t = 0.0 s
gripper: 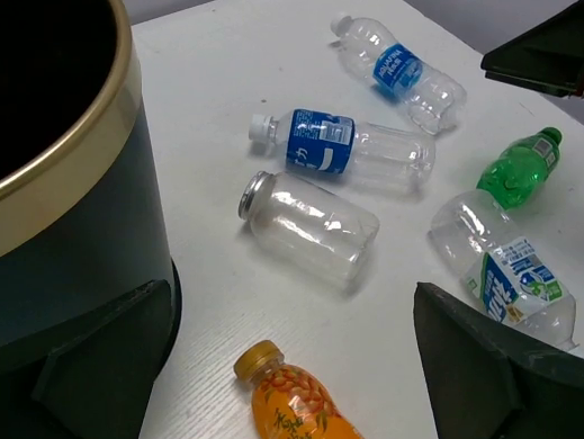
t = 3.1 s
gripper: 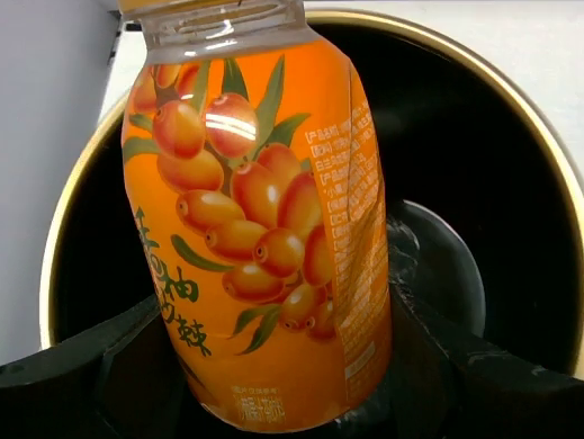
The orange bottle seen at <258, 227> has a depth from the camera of 3.4 inches.
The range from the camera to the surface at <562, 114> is 15.7 inches.
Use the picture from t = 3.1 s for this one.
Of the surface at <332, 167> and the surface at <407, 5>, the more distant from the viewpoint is the surface at <407, 5>.
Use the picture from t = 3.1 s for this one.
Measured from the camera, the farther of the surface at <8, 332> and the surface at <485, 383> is the surface at <8, 332>.
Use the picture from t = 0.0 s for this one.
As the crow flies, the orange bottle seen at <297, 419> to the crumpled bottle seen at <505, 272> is 9.5 inches.
